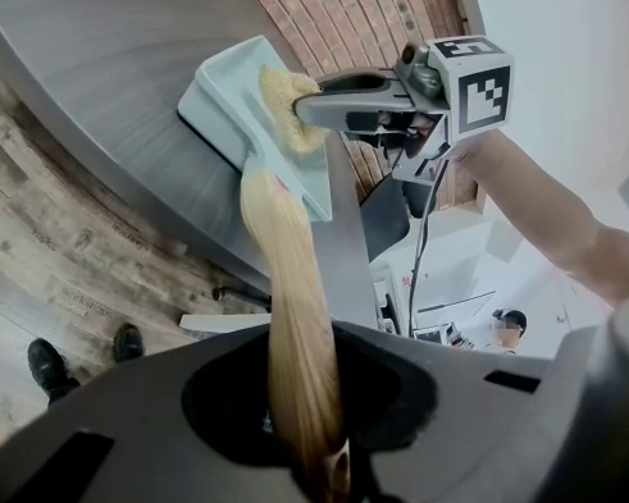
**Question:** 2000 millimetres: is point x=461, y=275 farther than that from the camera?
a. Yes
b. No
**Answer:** b.

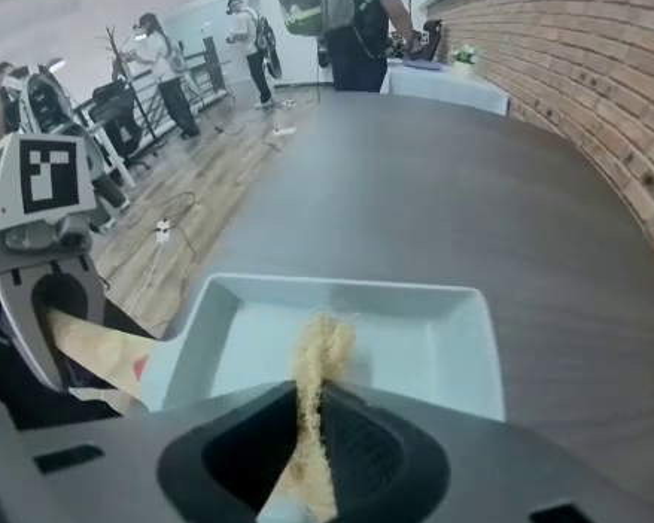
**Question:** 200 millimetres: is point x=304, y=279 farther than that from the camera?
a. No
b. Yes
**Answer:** a.

